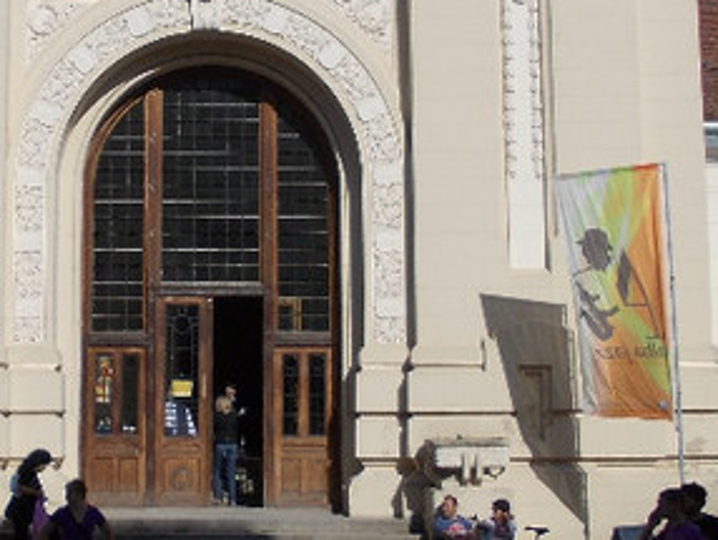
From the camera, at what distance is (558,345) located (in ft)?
58.0

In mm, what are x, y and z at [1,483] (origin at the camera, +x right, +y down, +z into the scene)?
(-4421, 2653, 17100)

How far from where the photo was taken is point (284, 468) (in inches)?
734

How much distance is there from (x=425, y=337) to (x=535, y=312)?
1.39 meters

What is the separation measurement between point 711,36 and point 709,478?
36.8 ft

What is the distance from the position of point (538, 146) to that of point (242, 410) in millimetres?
5287

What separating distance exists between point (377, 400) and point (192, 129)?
4.59 m

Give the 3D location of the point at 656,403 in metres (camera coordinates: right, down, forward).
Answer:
(3.13, 1.41, 15.57)

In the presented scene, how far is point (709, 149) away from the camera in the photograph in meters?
22.1

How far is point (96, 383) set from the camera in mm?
18629

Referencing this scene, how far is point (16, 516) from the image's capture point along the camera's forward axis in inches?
602

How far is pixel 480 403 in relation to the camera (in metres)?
17.5

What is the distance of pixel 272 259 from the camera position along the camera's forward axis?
744 inches

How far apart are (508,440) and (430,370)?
4.08 ft

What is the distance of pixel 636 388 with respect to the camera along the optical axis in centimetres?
1572

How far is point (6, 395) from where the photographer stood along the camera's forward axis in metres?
17.1

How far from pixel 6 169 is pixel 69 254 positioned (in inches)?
58.0

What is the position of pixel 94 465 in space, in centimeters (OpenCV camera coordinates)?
(-350, 260, 1842)

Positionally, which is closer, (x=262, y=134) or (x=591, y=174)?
(x=591, y=174)
